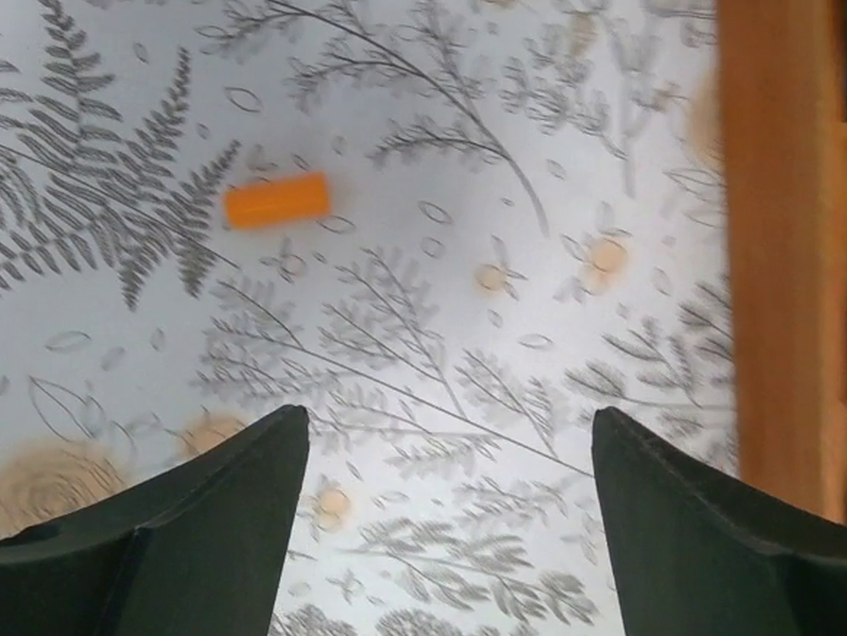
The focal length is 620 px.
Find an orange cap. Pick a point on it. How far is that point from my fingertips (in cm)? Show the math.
Where the fingertips would meet: at (448, 421), depth ≈ 14.9 cm
Orange cap: at (263, 204), depth ≈ 19.2 cm
Forward = object depth − fingertip depth = 19.2 − 14.9 = 4.3 cm
Right of the fingertips ≈ -5.8 cm
Down from the fingertips ≈ -6.1 cm
Straight-line distance = √(forward² + right² + down²) = √(4.3² + (-5.8)² + (-6.1)²) = 9.5 cm
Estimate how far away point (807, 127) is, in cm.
17.7
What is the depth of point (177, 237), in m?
0.192
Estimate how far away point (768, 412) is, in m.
0.225
